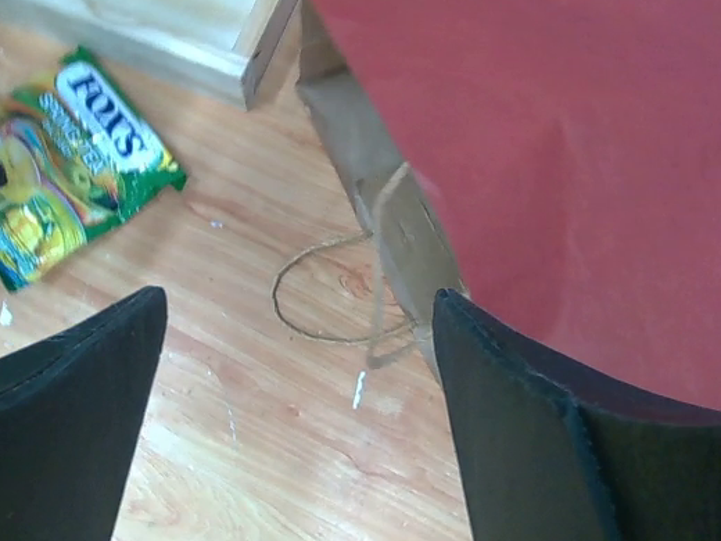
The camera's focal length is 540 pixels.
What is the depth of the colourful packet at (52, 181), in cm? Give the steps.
True size ≈ 12.2 cm
Edge pixels: (1, 100), (90, 241)
Size in pixels = sqrt((90 - 1)^2 + (241 - 100)^2) = 167 px
Depth = focal length * true size / size in pixels = 540 * 12.2 / 167 = 39.4 cm
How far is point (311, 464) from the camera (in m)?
0.36
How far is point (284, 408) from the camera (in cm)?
37.1
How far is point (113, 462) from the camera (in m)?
0.11
